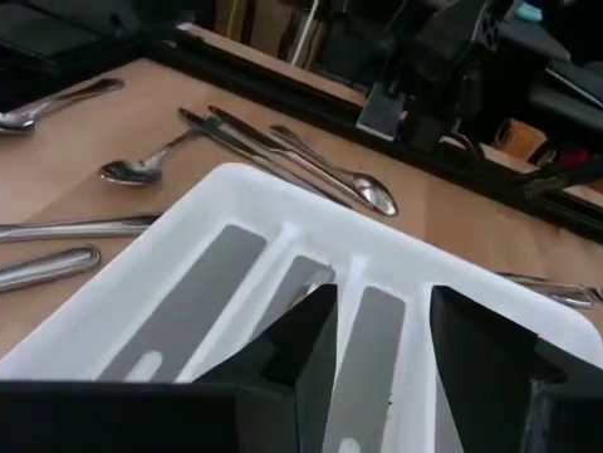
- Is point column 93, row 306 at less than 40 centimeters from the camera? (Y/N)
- Y
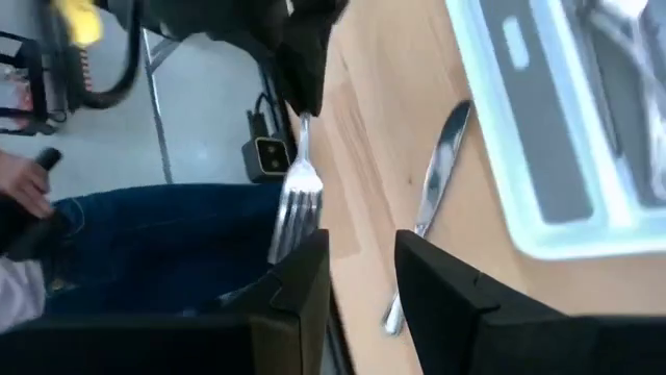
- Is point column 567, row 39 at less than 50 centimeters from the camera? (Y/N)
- Y
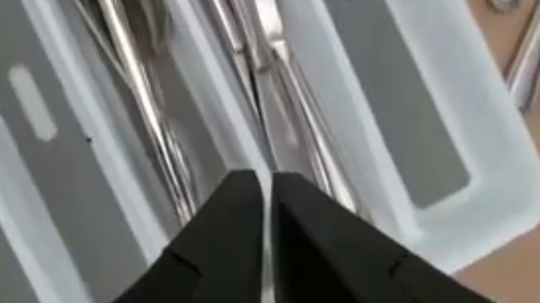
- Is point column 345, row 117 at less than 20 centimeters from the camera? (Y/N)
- N
